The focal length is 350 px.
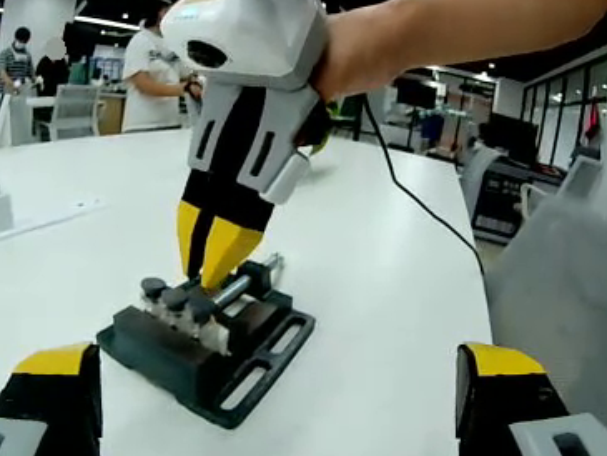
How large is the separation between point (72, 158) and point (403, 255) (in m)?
0.797

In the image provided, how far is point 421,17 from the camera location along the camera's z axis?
0.595ft

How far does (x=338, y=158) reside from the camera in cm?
131.9

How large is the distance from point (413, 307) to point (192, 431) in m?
0.282

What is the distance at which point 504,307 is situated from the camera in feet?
1.280

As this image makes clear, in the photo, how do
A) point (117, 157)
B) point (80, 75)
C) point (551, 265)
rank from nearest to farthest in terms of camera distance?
point (551, 265)
point (117, 157)
point (80, 75)

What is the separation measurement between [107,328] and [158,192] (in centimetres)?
41.2

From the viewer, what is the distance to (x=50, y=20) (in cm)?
395.3

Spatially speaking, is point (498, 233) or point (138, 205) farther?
point (498, 233)

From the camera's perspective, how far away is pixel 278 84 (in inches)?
6.91

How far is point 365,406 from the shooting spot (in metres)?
0.238

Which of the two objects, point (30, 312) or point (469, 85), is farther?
point (469, 85)

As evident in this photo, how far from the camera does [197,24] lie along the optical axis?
137mm

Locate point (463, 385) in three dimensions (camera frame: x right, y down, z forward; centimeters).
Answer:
(4.9, 4.8, 9.2)

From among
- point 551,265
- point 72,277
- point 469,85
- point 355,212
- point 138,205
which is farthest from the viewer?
point 469,85

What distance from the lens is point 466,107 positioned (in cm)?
573.8

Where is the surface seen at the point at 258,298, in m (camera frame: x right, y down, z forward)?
(-0.040, 0.065, 0.318)

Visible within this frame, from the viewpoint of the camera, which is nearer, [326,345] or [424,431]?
[424,431]

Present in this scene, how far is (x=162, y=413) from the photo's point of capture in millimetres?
197

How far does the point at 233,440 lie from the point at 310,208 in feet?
1.694

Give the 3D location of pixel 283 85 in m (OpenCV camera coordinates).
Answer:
(-0.010, -0.075, 0.176)

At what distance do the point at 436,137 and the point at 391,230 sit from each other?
15.996ft
